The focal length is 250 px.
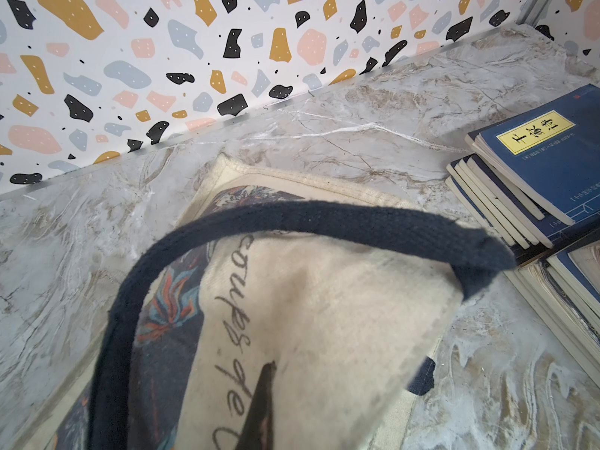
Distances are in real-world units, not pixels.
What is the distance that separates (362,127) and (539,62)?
0.363m

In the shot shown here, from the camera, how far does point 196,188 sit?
0.404m

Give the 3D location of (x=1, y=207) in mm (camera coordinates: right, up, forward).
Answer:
(-510, 28, 398)

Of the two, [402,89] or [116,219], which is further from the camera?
[402,89]

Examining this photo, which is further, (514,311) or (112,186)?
(112,186)

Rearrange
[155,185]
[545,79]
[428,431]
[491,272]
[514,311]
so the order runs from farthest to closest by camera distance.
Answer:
[545,79], [155,185], [514,311], [428,431], [491,272]

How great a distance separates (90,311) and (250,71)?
17.19 inches

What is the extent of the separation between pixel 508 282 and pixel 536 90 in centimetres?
36.1

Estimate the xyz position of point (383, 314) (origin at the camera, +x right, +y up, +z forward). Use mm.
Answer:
(28, -29, 87)

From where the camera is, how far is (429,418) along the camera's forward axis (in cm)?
26.1

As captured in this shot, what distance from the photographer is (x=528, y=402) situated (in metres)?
0.268

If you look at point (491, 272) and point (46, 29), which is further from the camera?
point (46, 29)

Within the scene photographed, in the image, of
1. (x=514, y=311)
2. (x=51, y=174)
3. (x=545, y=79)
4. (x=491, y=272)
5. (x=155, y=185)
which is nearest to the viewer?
(x=491, y=272)

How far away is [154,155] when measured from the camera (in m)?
0.441

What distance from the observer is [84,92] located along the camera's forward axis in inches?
14.75

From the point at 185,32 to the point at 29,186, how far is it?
0.389 metres

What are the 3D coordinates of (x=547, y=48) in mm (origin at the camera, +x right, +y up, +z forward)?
(471, 315, 533)

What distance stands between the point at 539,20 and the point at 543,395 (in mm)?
719

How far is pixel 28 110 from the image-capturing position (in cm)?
36.0

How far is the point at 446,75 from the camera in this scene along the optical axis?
512 mm

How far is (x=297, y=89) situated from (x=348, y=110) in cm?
12.3

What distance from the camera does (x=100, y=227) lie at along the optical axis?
1.227ft

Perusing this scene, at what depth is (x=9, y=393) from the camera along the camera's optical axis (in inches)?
10.71
